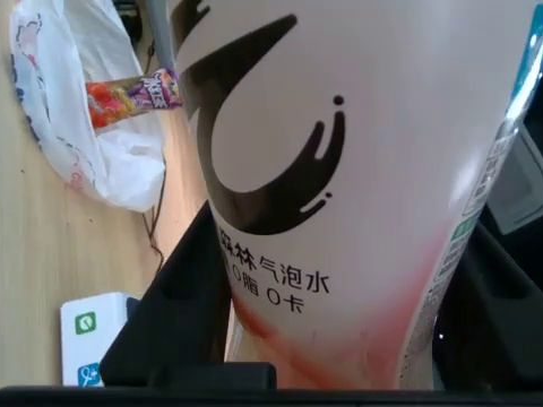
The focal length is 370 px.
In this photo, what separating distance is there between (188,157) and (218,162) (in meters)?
0.835

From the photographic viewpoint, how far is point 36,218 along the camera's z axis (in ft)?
1.216

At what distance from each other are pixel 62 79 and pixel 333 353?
44.8cm

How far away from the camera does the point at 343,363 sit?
8.0 cm

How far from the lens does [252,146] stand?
61 millimetres

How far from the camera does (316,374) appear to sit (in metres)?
0.084

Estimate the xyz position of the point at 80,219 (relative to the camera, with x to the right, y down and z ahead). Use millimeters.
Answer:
(-229, 20, 468)

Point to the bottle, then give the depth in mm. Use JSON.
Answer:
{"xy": [373, 170], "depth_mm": 56}

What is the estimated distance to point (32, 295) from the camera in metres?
0.329

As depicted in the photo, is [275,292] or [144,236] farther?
[144,236]

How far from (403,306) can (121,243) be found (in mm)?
569

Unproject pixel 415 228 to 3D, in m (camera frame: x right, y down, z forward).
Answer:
(0.025, 0.004, 0.062)

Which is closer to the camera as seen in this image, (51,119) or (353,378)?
(353,378)

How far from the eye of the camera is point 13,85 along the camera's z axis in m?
0.397

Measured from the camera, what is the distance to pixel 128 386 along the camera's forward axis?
0.214 ft

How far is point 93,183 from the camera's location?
425 millimetres

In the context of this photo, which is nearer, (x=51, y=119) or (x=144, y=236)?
(x=51, y=119)

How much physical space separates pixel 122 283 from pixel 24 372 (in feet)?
0.822
